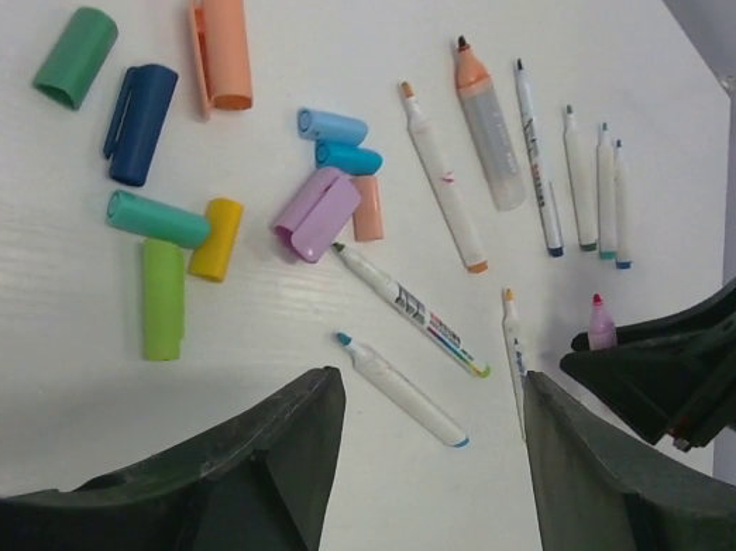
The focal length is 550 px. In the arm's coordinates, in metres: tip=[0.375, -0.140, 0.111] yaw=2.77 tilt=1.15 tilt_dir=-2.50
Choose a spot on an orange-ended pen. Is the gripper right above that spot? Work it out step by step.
Orange-ended pen: at (475, 88)
Going straight down, the gripper lands at: (235, 358)
Offset right in the image ~ 0.136 m
Offset up in the image ~ 0.146 m
Image right, in the arm's axes = (cos(yaw), sin(yaw)) = (cos(2.77), sin(2.77)) = (-0.932, 0.363)
Image up, in the arm's axes = (-sin(yaw), cos(yaw)) = (-0.363, -0.932)
Move = offset right * image right + offset up * image up = 0.136 * (-0.932, 0.363) + 0.146 * (-0.363, -0.932) = (-0.180, -0.087) m
Goal = tip + move = (0.375, -0.140) + (-0.180, -0.087) = (0.195, -0.227) m
Distance to move = sqrt((-0.180)**2 + (-0.087)**2) = 0.200 m
Lined up (within 0.02 m)? 0.200 >= 0.02, so no
